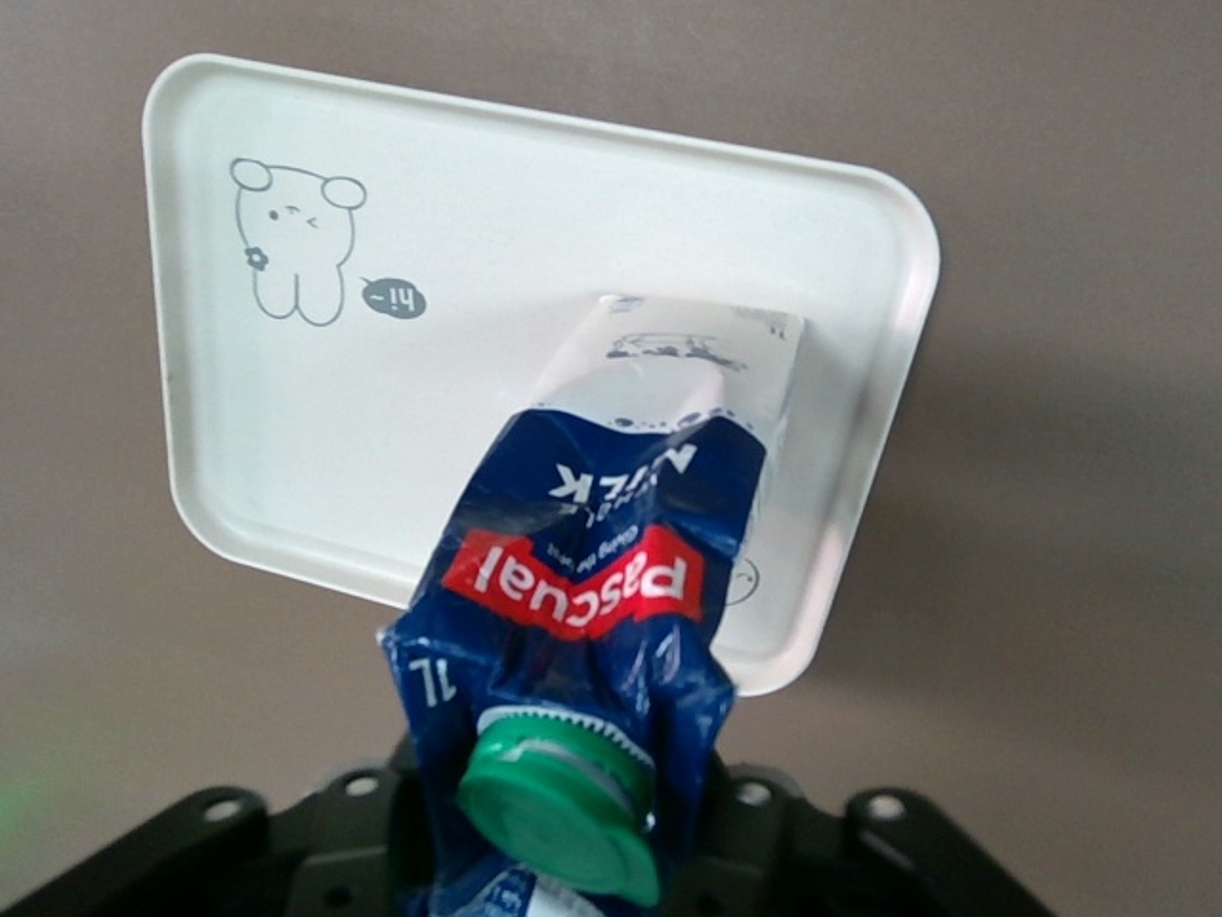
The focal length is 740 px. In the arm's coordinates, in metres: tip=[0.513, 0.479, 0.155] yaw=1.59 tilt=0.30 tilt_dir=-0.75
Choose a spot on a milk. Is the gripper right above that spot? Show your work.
Milk: pixel (592, 554)
Spot straight below the gripper: (567, 730)
Error right in the picture ≈ 0.010 m
Error up in the picture ≈ 0.049 m
Picture right, in the arm's axes = (cos(yaw), sin(yaw)) = (cos(1.59), sin(1.59)) = (-0.019, 1.000)
Picture up, in the arm's axes = (-sin(yaw), cos(yaw)) = (-1.000, -0.019)
Move = error right × picture right + error up × picture up = 0.010 × (-0.019, 1.000) + 0.049 × (-1.000, -0.019) = (-0.049, 0.009) m
Target = tip + move = (0.513, 0.479) + (-0.049, 0.009) = (0.464, 0.488) m
Distance to move = √((-0.049)² + 0.009²) = 0.050 m
Lined up (within 0.02 m)? 0.050 ≥ 0.02, so no
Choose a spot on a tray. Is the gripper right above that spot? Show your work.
Tray: pixel (344, 440)
Spot straight below the gripper: (567, 730)
Error right in the picture ≈ -0.147 m
Error up in the picture ≈ 0.011 m
Picture right, in the arm's axes = (cos(yaw), sin(yaw)) = (cos(1.59), sin(1.59)) = (-0.019, 1.000)
Picture up, in the arm's axes = (-sin(yaw), cos(yaw)) = (-1.000, -0.019)
Move = error right × picture right + error up × picture up = -0.147 × (-0.019, 1.000) + 0.011 × (-1.000, -0.019) = (-0.008, -0.147) m
Target = tip + move = (0.513, 0.479) + (-0.008, -0.147) = (0.505, 0.332) m
Distance to move = √((-0.008)² + (-0.147)²) = 0.147 m
Lined up (within 0.02 m)? 0.147 ≥ 0.02, so no
